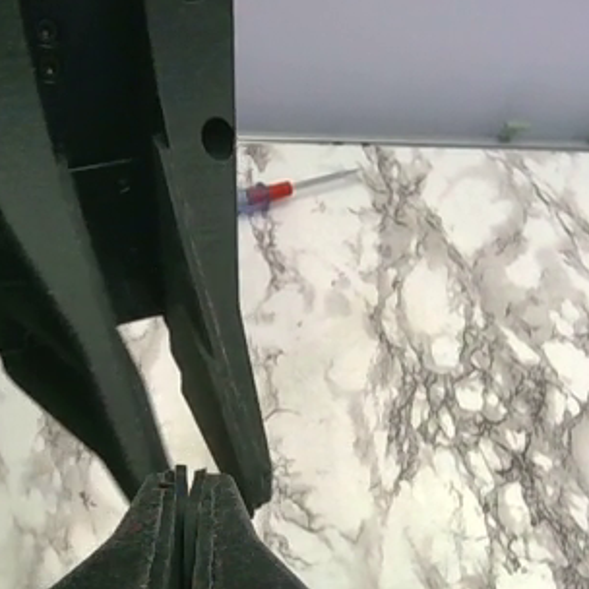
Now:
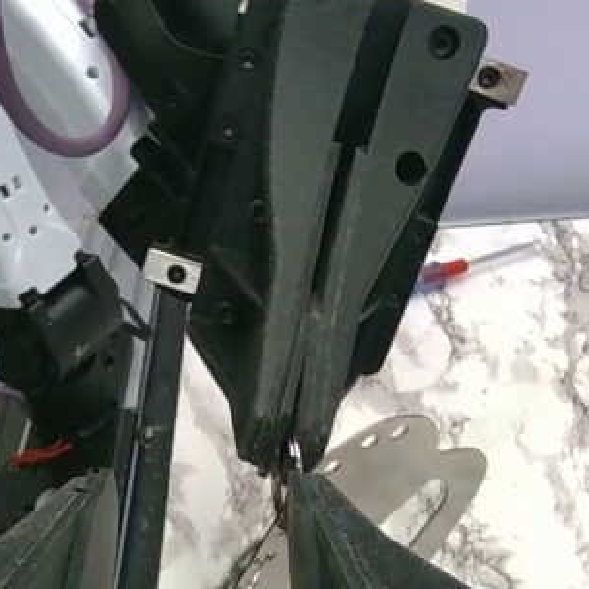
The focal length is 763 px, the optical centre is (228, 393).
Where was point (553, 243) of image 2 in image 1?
[374, 171]
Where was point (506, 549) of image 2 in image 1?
[308, 484]
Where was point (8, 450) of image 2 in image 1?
out of view
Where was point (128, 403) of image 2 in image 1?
out of view
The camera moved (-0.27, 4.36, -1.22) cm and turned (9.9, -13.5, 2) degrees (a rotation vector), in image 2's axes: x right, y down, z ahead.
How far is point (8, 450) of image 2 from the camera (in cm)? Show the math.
In image 1: out of view, so can't triangulate
Estimated depth ~ 59.3 cm
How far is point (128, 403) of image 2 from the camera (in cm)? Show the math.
In image 1: out of view, so can't triangulate
Estimated depth ~ 61.5 cm
